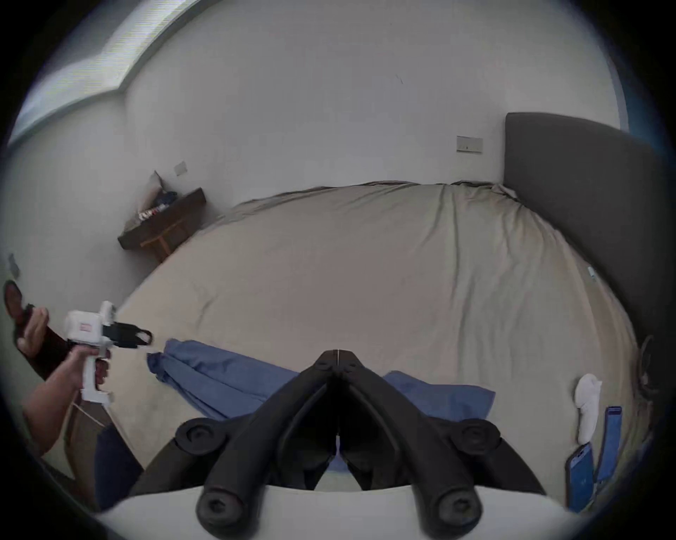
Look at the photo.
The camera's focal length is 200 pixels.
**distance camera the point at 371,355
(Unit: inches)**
roughly 12.9 inches

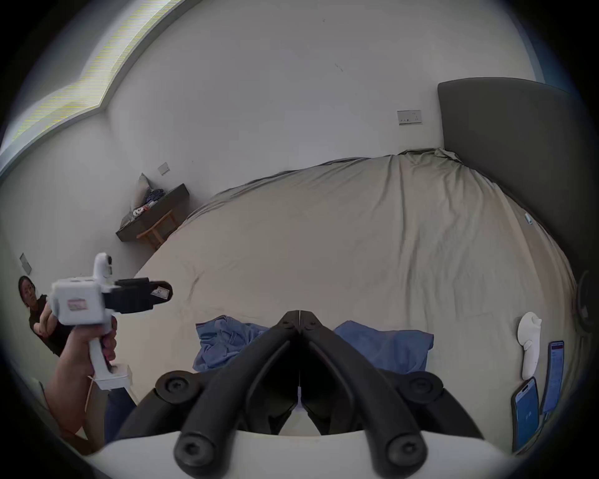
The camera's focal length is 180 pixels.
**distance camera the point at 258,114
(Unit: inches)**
roughly 40.1 inches

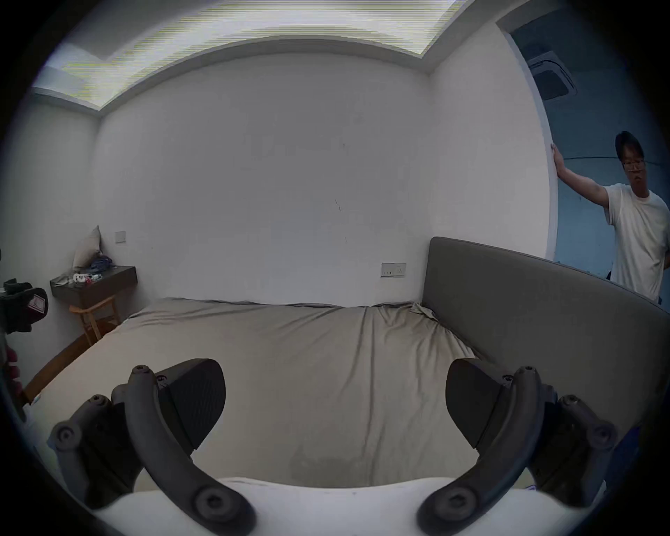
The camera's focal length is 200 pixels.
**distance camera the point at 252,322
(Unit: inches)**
roughly 39.7 inches

